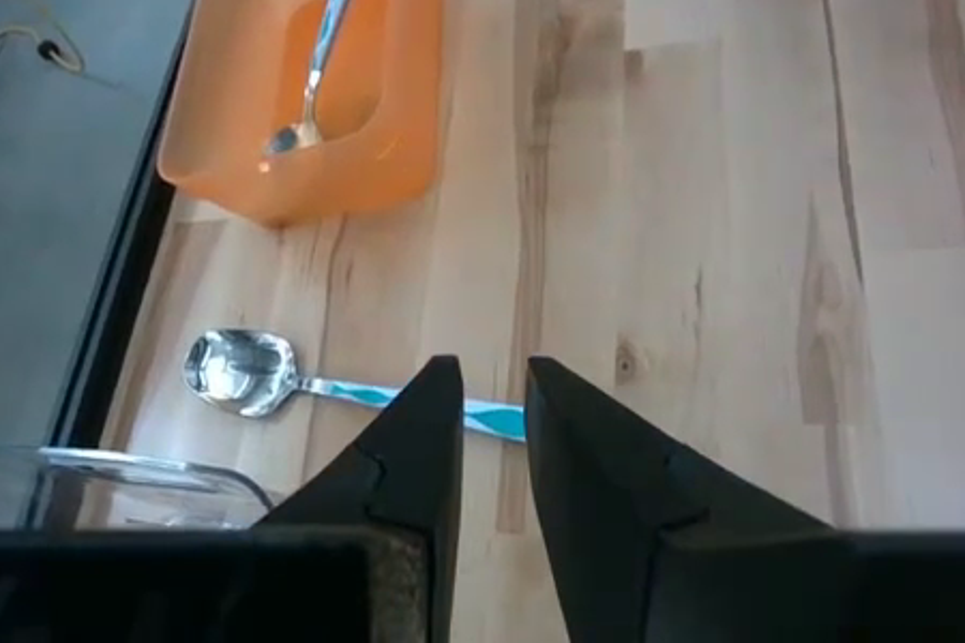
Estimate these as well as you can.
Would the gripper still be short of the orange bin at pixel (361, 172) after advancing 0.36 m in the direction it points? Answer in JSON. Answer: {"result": false}
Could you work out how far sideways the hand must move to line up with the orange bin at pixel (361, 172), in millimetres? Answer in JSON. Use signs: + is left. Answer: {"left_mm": 43}
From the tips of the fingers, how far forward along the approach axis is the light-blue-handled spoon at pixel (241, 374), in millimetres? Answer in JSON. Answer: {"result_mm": 191}
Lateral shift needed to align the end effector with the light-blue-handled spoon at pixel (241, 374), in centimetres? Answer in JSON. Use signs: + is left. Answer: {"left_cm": 9.9}
